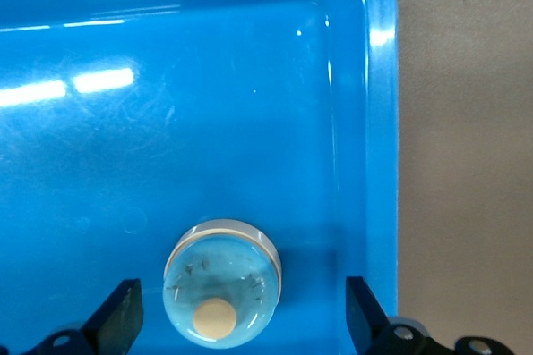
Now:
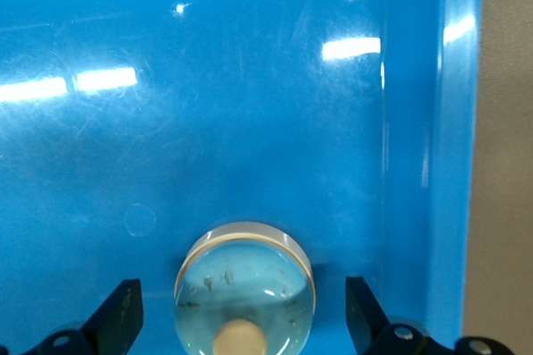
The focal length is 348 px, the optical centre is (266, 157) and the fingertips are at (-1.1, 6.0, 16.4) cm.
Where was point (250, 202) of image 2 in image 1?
[225, 202]
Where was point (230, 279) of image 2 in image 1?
[206, 266]
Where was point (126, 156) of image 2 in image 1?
[120, 168]
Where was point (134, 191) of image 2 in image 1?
[128, 196]
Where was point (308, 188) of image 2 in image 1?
[274, 187]
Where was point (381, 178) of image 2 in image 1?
[332, 173]
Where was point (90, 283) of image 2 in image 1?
[92, 281]
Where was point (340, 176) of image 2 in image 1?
[300, 175]
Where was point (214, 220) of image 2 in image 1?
[196, 218]
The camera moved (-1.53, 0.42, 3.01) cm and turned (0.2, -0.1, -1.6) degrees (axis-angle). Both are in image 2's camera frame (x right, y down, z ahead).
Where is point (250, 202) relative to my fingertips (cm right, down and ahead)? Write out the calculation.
In image 1: (225, 202)
Lens distortion: small
Corrected for the turn = (225, 202) rotated by (-0.2, 0.1, 1.6) degrees = (224, 202)
Parallax in x = 224 − 250 = -26 px
Pixels from centre = 224 − 266 = -42 px
Depth = (focal length × move right − pixels from centre × move ahead) / parallax = (348 × (-1.53) − (-42) × 3.01) / (-26) = (-532.44 − (-126.42)) / (-26) = -406.02 / (-26) = 15.6 cm
Right of the camera = (x − centre x) × depth / focal length = (250 − 266) × 15.6 / 348 = -0.7 cm
Down from the camera = (y − centre y) × depth / focal length = (202 − 157) × 15.6 / 348 = 2.0 cm
Offset = (right, down, depth) − fingertips = (-0.7, 2.0, 15.6) − (-1.1, 6.0, 16.4) = (0.4, -4.0, -0.8) cm
Between the fingers? no
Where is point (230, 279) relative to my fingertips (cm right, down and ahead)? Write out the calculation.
In image 1: (206, 266)
Lens distortion: small
Corrected for the turn = (206, 266) rotated by (-0.2, 0.1, 1.6) degrees = (204, 266)
Parallax in x = 204 − 230 = -26 px
Pixels from centre = 204 − 266 = -62 px
Depth = (focal length × move right − pixels from centre × move ahead) / parallax = (348 × (-1.53) − (-62) × 3.01) / (-26) = (-532.44 − (-186.62)) / (-26) = -345.82 / (-26) = 13.3 cm
Right of the camera = (x − centre x) × depth / focal length = (230 − 266) × 13.3 / 348 = -1.4 cm
Down from the camera = (y − centre y) × depth / focal length = (279 − 157) × 13.3 / 348 = 4.7 cm
Offset = (right, down, depth) − fingertips = (-1.4, 4.7, 13.3) − (-1.1, 6.0, 16.4) = (-0.3, -1.3, -3.1) cm
Between the fingers? maybe
